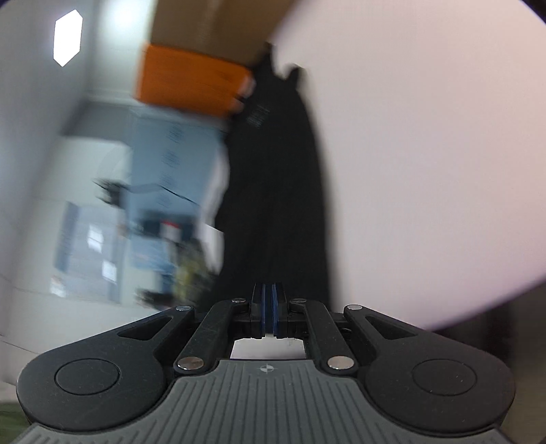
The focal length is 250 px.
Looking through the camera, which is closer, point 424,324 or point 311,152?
point 424,324

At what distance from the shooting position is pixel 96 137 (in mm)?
2880

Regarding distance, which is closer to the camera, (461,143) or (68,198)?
(461,143)

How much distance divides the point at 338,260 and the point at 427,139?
5.58 inches

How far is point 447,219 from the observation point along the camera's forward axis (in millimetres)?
144

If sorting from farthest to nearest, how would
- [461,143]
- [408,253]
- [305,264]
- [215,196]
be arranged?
[215,196] → [305,264] → [408,253] → [461,143]

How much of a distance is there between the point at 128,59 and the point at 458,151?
167.09 inches

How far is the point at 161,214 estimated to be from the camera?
86.7 cm

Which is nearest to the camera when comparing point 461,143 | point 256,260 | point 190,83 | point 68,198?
point 461,143

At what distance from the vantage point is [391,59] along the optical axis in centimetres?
18.7

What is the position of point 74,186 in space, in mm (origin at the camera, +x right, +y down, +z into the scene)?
(-2354, -511, 2483)

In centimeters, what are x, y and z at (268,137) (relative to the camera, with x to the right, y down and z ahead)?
(0.7, -14.9, 40.2)

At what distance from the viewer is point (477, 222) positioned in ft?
0.399

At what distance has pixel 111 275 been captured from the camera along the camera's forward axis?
2309 millimetres

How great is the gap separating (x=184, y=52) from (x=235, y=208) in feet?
1.337

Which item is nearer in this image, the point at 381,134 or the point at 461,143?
the point at 461,143

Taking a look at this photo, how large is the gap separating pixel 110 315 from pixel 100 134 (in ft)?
8.237

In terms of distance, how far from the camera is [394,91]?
188mm

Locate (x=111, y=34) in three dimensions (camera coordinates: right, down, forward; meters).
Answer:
(-2.222, -2.804, 2.368)

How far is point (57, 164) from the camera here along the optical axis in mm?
2454

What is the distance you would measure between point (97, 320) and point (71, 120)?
2.955 m

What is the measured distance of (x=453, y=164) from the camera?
5.50 inches

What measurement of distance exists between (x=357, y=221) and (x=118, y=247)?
2825 mm
